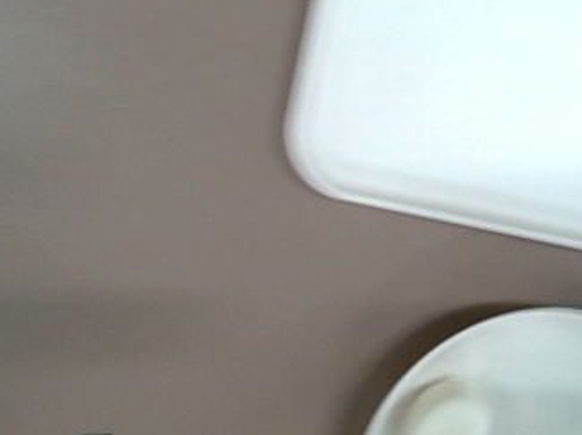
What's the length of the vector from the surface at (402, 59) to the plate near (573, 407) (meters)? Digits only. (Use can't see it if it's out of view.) 0.220
